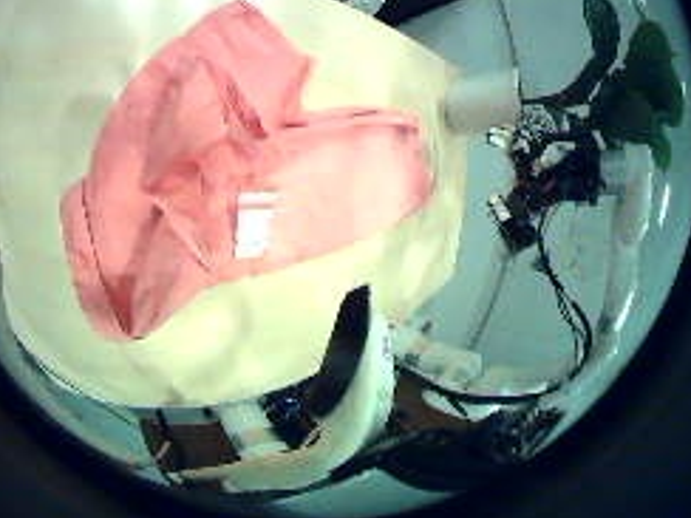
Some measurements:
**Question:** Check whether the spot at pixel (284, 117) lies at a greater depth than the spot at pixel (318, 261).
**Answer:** no

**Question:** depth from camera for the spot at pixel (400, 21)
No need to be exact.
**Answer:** It's about 78 centimeters away.

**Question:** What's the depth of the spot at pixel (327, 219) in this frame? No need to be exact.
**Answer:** That's 33 centimeters.

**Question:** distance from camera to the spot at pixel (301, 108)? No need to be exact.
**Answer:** Approximately 23 centimeters.

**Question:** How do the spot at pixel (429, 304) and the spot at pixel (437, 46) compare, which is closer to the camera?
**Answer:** The spot at pixel (437, 46) is nearer.

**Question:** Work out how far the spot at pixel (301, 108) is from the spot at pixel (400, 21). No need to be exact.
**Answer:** That's roughly 143 centimeters.

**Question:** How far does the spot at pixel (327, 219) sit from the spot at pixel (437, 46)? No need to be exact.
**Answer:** My estimate is 129 centimeters.

